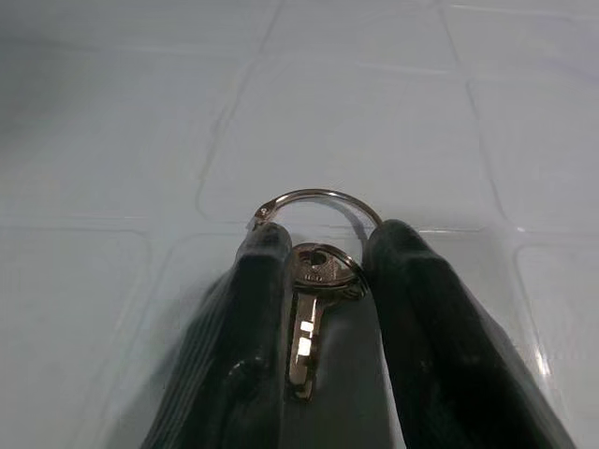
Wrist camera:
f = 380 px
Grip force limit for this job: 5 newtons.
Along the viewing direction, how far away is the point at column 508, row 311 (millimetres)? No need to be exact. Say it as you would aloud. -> One hundred seven millimetres
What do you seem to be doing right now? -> I seem to be picking up or putting down a small key on a ring.
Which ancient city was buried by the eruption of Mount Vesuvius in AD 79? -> Pompeii
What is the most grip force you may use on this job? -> I may use at most 5 newtons of grip force.
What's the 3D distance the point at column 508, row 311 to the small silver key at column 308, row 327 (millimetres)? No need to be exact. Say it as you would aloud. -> Fifty-eight millimetres
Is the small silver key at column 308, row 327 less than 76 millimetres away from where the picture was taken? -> No
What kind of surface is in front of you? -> A white, tile-patterned surface
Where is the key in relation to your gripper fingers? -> Between the two fingers
